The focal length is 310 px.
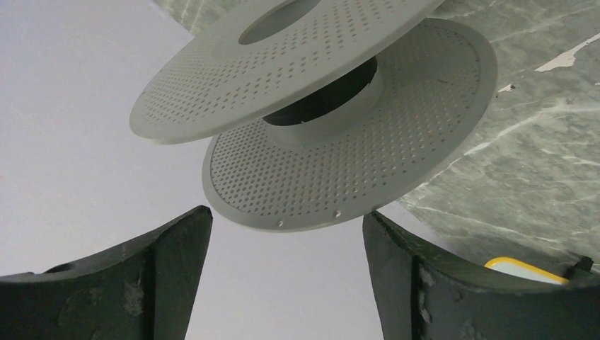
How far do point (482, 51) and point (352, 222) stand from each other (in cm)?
33.3

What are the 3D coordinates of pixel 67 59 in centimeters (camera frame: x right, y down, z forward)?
(-30.7, -14.8, 40.0)

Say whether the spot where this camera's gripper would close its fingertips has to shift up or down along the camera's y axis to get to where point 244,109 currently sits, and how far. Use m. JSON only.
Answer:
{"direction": "up", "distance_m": 0.039}

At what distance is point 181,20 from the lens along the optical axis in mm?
432

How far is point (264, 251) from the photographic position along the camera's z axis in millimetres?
411

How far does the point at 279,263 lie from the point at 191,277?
30.5 centimetres

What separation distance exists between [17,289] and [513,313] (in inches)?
3.04

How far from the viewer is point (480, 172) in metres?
0.313

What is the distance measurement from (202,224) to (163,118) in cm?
4.9

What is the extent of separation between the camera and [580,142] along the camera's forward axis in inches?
8.95

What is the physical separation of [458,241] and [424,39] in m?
0.365

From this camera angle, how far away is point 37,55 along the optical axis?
1.285ft

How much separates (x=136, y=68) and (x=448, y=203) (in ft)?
1.498

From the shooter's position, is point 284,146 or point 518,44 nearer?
point 284,146

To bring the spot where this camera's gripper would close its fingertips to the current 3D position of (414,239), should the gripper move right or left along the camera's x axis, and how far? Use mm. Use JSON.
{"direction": "right", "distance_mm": 43}

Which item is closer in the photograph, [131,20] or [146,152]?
[146,152]

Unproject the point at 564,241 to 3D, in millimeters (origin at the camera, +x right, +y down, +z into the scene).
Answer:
(277, 72, 316)

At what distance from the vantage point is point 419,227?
0.469 meters

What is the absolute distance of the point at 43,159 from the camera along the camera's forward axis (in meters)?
0.369

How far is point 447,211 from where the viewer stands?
15.87 inches

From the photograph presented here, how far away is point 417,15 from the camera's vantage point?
0.296ft

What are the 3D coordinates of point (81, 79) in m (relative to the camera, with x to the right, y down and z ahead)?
(-0.287, -0.122, 0.399)

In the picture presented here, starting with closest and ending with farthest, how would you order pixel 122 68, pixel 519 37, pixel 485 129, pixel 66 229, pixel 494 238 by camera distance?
pixel 519 37 → pixel 485 129 → pixel 66 229 → pixel 494 238 → pixel 122 68

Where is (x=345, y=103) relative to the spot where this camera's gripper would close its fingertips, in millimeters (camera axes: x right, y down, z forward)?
(30, -52, 6)

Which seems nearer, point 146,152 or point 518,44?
point 518,44

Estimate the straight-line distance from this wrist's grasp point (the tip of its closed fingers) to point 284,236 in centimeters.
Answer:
28.3

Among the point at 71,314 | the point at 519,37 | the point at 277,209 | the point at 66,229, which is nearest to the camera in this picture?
the point at 71,314
